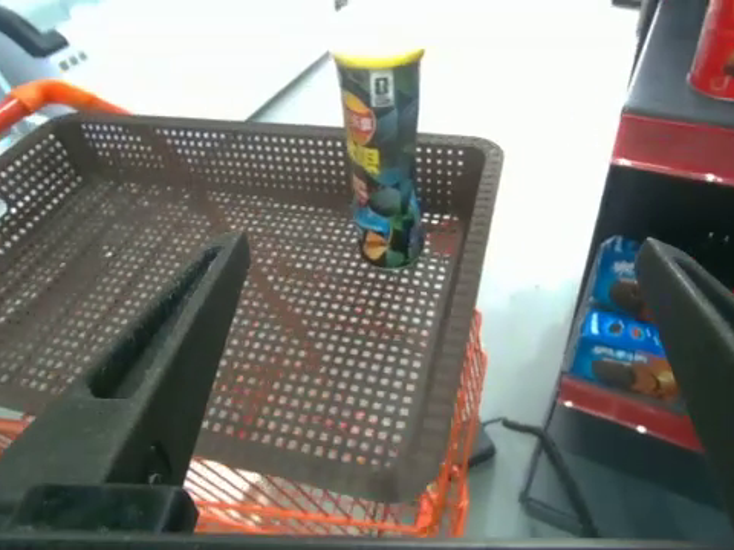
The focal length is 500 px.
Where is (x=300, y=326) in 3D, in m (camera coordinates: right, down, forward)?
(-0.059, 0.047, 0.457)

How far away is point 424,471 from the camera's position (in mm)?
289

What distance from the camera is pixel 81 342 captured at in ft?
1.544

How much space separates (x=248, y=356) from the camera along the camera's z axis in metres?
0.445

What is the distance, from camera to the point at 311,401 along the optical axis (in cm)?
41.0

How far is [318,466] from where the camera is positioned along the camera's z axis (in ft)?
1.021

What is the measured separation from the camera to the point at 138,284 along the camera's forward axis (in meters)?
0.511

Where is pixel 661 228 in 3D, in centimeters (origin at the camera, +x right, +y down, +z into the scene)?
(41.0, -6.5, 66.7)

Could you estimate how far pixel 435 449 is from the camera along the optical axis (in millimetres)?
295

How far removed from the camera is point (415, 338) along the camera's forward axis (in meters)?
0.431

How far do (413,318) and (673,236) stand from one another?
0.454 metres

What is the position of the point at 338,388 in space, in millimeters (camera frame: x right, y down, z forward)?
(-23, 94, 414)

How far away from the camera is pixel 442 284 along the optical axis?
1.519 feet

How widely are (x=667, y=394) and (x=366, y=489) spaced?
512mm

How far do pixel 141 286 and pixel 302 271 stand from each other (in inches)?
6.30
